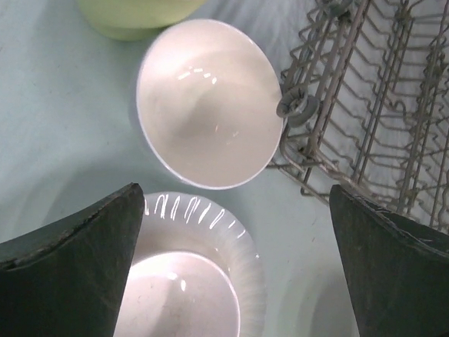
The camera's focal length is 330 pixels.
<question>If the gripper's lateral error is its position minus the yellow-green mug's, with rightward positive in the camera view, is that error positive or negative?</question>
<answer>positive</answer>
<question>From the viewpoint of someone looking back toward the camera, is the yellow-green mug on their left or right?</question>
<answer>right</answer>
<question>If I flick the dish rack at 407,108 sideways toward whichever left-or-right border of the image is farthest, does it go left or right?</question>
<answer>left</answer>
